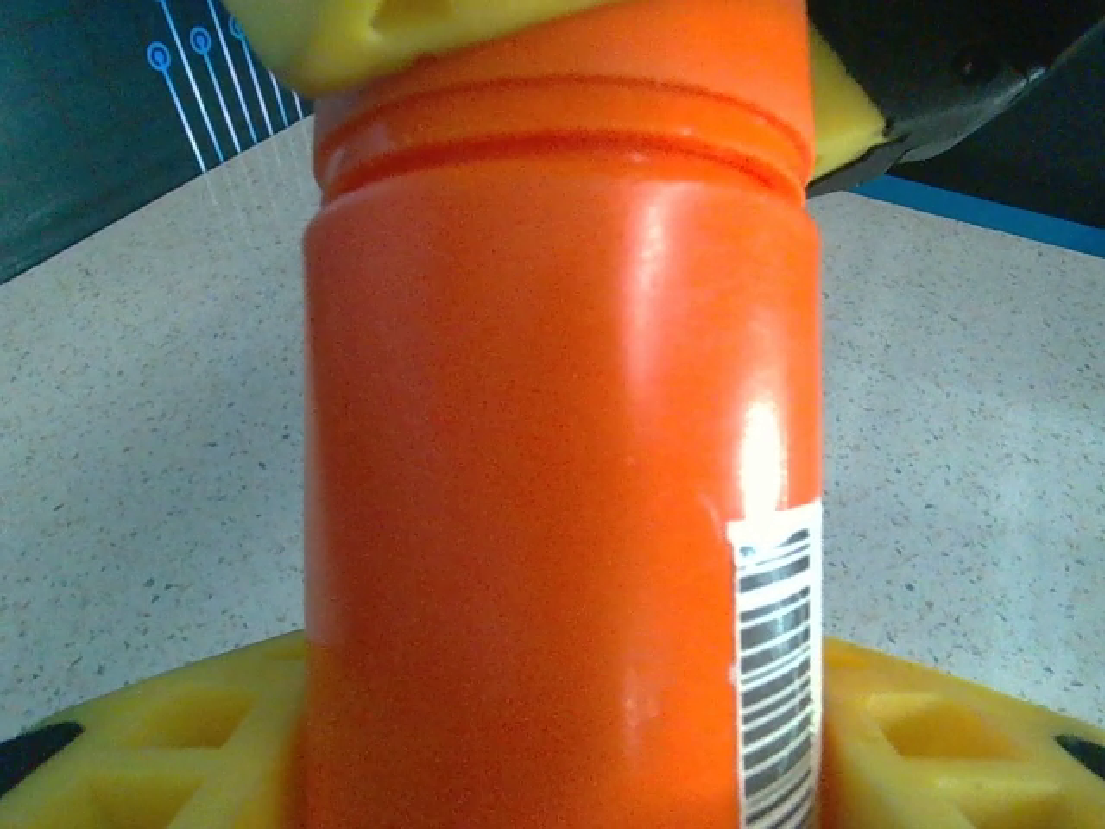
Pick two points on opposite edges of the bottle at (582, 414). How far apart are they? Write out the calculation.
True span ~ 4.4 cm
Edges: (308, 414), (820, 414)
Span in pixels = 820 - 308 = 512 px
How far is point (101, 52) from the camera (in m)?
0.43
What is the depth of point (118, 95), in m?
0.45
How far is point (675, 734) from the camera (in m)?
0.05
